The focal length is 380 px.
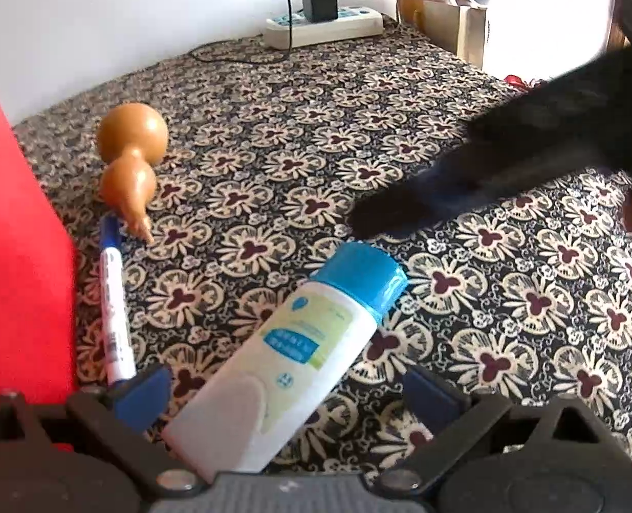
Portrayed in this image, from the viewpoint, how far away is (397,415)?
0.14 metres

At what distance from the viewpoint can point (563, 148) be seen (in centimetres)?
7.7

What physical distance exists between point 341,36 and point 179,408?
19.58 inches

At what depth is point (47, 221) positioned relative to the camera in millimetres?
179

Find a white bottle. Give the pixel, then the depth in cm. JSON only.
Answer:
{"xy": [279, 371], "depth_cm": 12.0}

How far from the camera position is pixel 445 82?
1.187 feet

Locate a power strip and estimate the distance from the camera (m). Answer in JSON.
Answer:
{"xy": [325, 28], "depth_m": 0.449}

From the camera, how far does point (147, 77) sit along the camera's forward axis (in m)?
0.45

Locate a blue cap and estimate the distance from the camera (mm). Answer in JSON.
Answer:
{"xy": [361, 279], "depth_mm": 144}

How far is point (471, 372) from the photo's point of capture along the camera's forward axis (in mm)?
150

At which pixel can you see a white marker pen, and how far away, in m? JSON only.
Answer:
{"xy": [114, 305], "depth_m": 0.172}

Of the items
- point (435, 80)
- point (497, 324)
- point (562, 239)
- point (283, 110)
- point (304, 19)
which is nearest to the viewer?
point (497, 324)

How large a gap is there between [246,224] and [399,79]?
253mm

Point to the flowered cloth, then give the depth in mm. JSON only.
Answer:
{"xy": [535, 305], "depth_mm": 170}

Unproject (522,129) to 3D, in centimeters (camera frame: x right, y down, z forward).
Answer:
(5.4, -3.3, 8.4)

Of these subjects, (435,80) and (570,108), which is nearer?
(570,108)

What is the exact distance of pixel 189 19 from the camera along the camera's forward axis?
487 millimetres

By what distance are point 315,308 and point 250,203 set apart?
122mm

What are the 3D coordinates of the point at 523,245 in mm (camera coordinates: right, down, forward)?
(121, -8, 198)

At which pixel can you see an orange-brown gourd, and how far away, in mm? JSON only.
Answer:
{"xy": [131, 161], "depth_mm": 227}

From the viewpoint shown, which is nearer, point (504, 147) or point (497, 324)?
point (504, 147)

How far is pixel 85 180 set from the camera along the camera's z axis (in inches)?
11.03

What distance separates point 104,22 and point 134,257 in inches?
18.40
